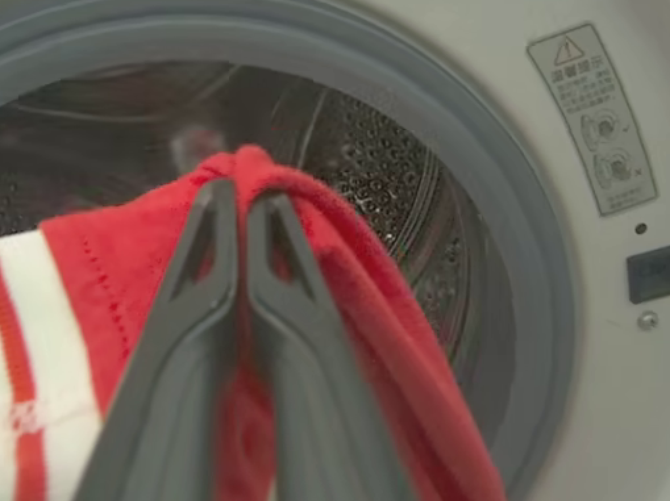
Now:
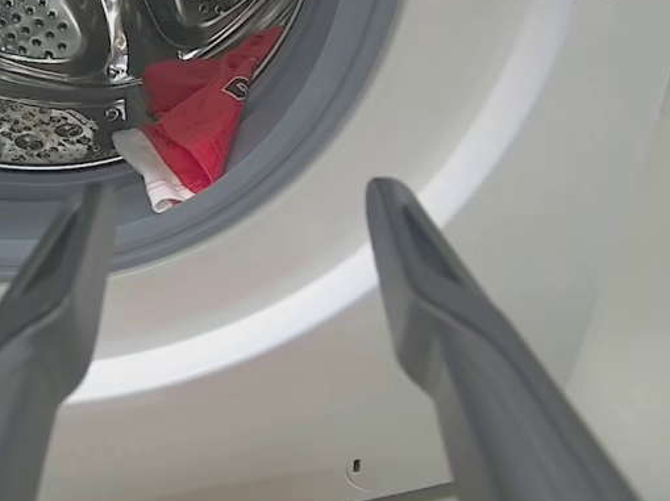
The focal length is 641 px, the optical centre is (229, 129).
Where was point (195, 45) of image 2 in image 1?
hidden
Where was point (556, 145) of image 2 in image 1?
out of view
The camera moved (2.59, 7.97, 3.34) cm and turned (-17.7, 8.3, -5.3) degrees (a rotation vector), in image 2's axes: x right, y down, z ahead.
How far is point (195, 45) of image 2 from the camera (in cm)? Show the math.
In image 1: hidden, so can't triangulate
Depth ≈ 63.1 cm
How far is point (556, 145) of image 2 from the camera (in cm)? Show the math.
In image 1: out of view, so can't triangulate
Depth ≈ 31.0 cm
